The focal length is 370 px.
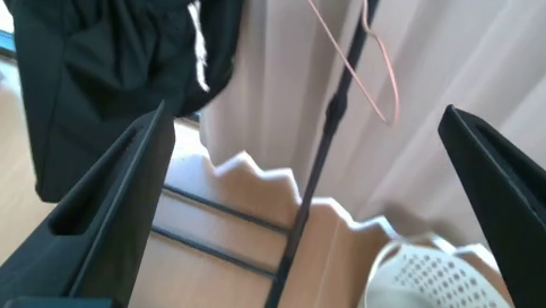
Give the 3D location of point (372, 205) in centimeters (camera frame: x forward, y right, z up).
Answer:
(131.0, 35.8, -18.6)

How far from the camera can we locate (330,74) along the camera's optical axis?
0.946 m

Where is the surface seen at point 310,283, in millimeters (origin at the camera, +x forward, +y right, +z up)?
(1276, 129, -450)

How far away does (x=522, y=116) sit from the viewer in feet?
2.576

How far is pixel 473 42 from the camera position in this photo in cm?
70.6

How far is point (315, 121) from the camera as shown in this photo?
1116 millimetres

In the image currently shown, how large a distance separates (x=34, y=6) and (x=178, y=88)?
26.7 cm

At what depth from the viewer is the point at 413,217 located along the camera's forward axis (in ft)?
4.217

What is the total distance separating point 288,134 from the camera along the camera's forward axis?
1.227m

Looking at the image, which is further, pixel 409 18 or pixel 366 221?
pixel 366 221

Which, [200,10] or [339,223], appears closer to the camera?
[200,10]

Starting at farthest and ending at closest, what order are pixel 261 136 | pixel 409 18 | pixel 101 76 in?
pixel 261 136 > pixel 409 18 > pixel 101 76

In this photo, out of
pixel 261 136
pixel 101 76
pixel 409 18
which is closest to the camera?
pixel 101 76

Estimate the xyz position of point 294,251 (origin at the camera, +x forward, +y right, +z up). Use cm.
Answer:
(126.1, 7.4, -33.6)

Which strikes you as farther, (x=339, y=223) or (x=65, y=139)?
(x=339, y=223)

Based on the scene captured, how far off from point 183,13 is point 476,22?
54.3 centimetres

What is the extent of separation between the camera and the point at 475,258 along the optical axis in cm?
129.5

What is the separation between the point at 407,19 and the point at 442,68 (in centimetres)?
14.3

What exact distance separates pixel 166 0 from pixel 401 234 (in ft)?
3.952

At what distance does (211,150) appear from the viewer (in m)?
1.390

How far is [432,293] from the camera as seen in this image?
117.4 cm

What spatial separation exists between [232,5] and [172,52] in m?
0.142

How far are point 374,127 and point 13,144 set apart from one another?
140.1 centimetres
